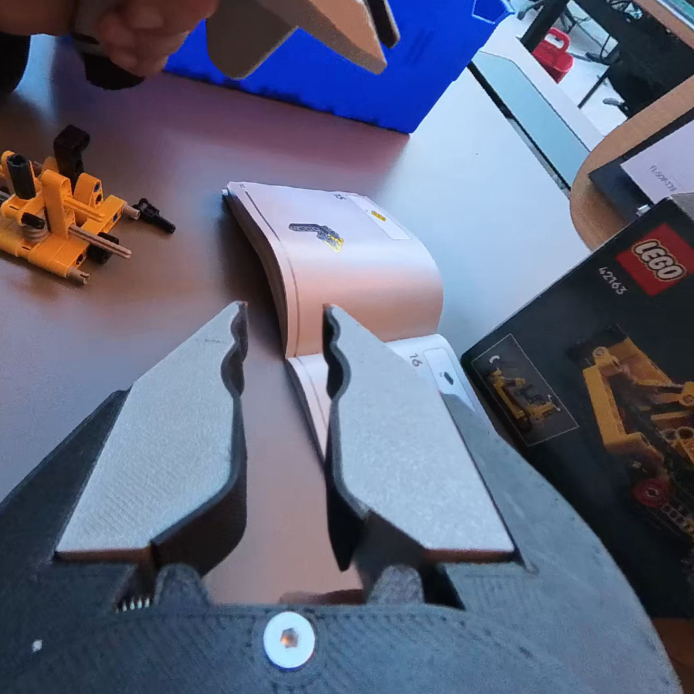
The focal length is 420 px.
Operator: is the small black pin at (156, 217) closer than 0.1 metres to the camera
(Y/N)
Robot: N.
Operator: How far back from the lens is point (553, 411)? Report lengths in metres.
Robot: Around 0.222 metres.
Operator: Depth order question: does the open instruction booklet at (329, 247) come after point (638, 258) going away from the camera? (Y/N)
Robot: Y.
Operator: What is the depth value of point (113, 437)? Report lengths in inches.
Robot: Around 3.0 inches.
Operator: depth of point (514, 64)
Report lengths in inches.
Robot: Around 23.7 inches.
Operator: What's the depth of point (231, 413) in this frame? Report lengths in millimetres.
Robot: Around 86 millimetres.
